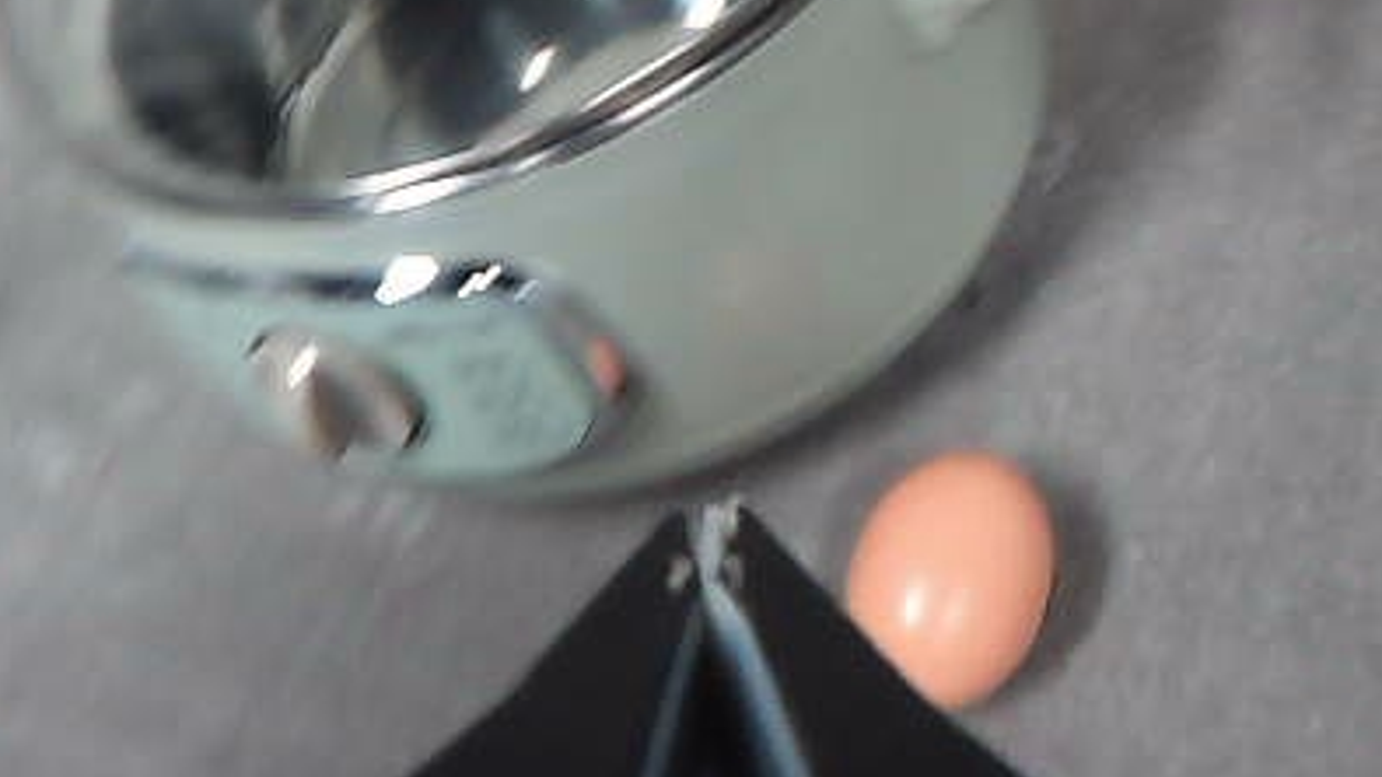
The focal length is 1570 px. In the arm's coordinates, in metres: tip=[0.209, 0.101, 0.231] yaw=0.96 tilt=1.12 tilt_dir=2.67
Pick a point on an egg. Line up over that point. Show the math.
Egg: pixel (953, 572)
Going straight down, the gripper lands: below the image
Gap right in the image ≈ 0.004 m
Gap up in the image ≈ 0.102 m
Image right, in the arm's axes = (cos(yaw), sin(yaw)) = (cos(0.96), sin(0.96)) = (0.574, 0.819)
Image up, in the arm's axes = (-sin(yaw), cos(yaw)) = (-0.819, 0.574)
Move = gap right · image right + gap up · image up = 0.004 · (0.574, 0.819) + 0.102 · (-0.819, 0.574) = (-0.081, 0.062) m
New position = tip + move = (0.209, 0.101) + (-0.081, 0.062) = (0.128, 0.163) m
Length of the move = √((-0.081)² + 0.062²) = 0.102 m
Lined up before moving (within 0.02 m)? 0.102 ≥ 0.02, so no
